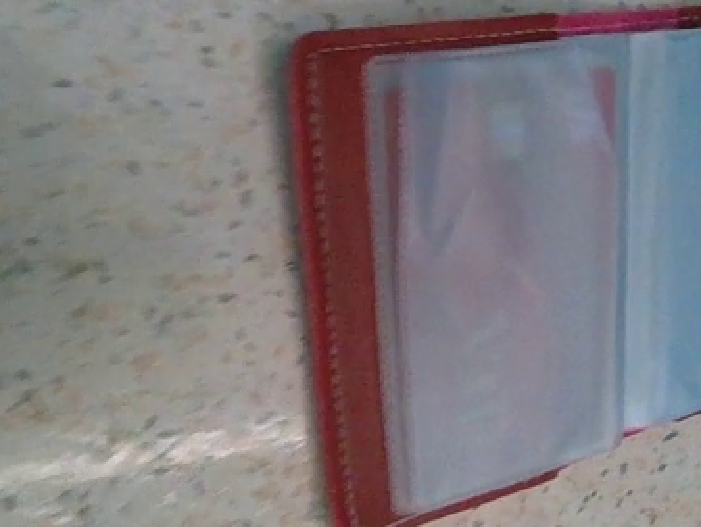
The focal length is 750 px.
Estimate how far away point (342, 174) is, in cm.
13.5
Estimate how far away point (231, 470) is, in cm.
14.6
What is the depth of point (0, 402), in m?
0.124
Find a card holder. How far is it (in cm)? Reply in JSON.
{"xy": [569, 214], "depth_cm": 15.7}
